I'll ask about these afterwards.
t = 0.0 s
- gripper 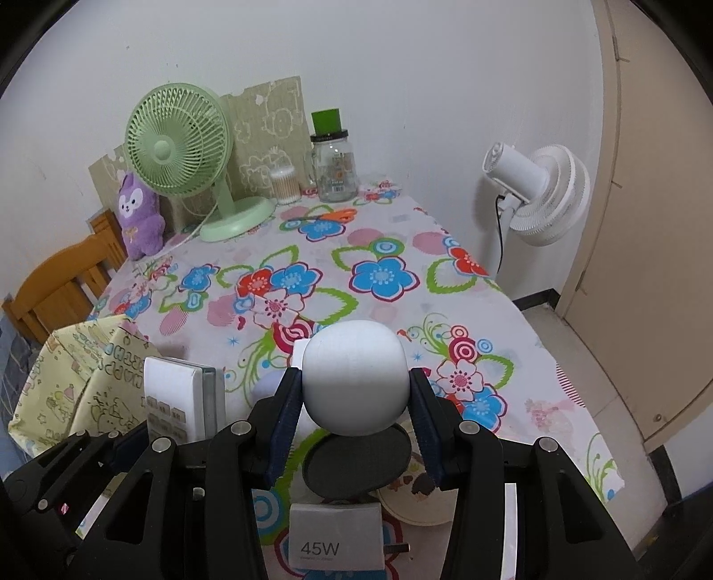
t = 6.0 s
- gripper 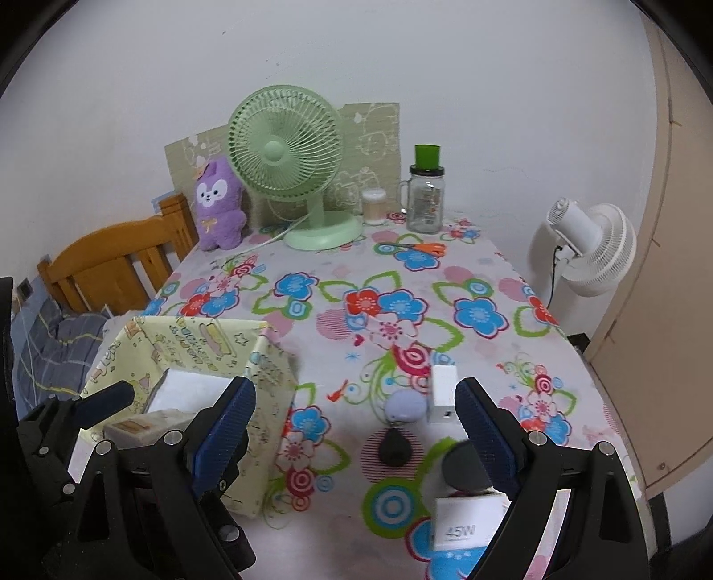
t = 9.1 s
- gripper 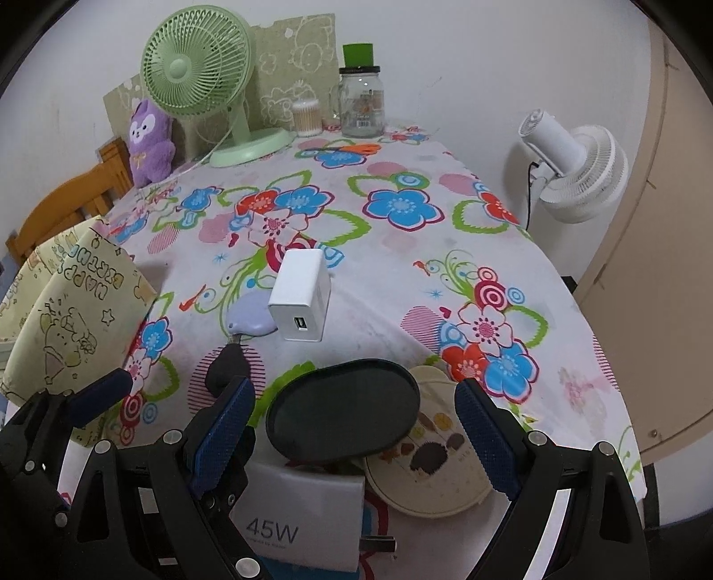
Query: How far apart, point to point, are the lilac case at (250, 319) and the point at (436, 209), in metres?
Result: About 0.205 m, straight-line.
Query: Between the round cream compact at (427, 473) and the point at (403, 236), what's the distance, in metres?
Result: Roughly 0.185 m.
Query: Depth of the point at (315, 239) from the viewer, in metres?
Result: It's roughly 0.237 m from the lens.
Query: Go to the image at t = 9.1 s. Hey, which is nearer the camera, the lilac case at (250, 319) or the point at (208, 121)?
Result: The lilac case at (250, 319) is in front.
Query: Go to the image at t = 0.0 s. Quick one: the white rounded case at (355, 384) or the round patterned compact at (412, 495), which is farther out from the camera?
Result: the round patterned compact
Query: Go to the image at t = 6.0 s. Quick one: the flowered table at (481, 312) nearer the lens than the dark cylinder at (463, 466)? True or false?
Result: False.
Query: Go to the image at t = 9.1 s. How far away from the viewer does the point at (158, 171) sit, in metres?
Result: Looks like 0.429 m.
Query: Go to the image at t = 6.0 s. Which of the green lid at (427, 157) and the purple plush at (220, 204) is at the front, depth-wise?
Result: The green lid is nearer the lens.
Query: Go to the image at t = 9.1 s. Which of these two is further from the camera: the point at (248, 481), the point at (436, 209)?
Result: The point at (436, 209) is further away.
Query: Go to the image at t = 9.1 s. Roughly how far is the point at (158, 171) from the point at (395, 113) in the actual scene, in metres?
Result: It's about 0.545 m.
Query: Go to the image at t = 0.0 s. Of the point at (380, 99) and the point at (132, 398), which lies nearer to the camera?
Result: Looks like the point at (132, 398).
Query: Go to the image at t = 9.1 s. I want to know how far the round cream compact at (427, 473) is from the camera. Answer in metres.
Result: Estimated at 0.109 m.
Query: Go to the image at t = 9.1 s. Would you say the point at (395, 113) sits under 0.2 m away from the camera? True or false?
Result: False.
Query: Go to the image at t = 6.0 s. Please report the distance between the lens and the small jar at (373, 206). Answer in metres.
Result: Looks like 0.583 m.
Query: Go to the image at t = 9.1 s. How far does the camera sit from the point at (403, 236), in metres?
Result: 0.231 m from the camera.
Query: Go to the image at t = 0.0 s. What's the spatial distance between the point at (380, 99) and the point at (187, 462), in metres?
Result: Somewhere around 0.691 m.
